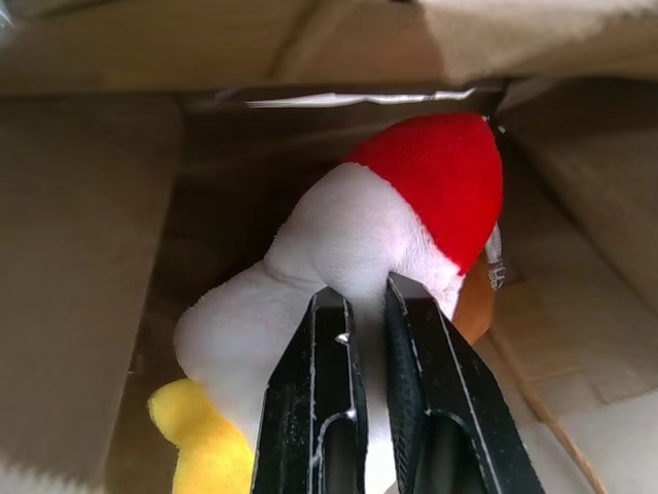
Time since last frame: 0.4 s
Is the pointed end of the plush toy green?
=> No, the rounded end of the plush toy is red.
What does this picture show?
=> A black two-fingered gripper is at a soft white toy with red and yellow parts inside a brown cardboard box or bag.
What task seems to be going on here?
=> The gripper seems to be picking up a soft toy from, or placing it in, a brown container.
I'm wondering how far point x=340, y=396 is from the white plush toy @ x=339, y=242.
=> Roughly 4.1 cm
In this photo, does the white plush toy @ x=339, y=242 lie less than 6 cm from the point the shot was taken from? Write 1 for yes and 0 for no.
=> 0
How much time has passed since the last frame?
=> 0.4 seconds
In three-dimensional space, how far apart are point x=168, y=407 and point x=479, y=134?
=> Roughly 11.5 cm
